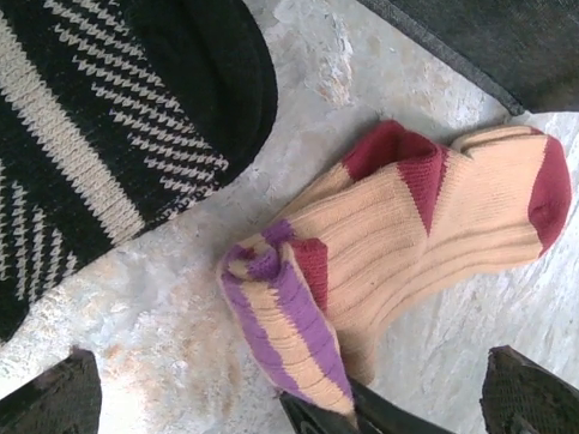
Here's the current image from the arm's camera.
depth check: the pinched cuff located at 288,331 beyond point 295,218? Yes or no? no
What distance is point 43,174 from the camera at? It's roughly 11.5 centimeters from the lens.
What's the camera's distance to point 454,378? Roughly 29.2 centimeters.
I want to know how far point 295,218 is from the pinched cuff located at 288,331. It comes to 4.6 centimeters.
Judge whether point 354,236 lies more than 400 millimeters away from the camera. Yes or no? no
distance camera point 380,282 The depth is 20.3 centimeters.
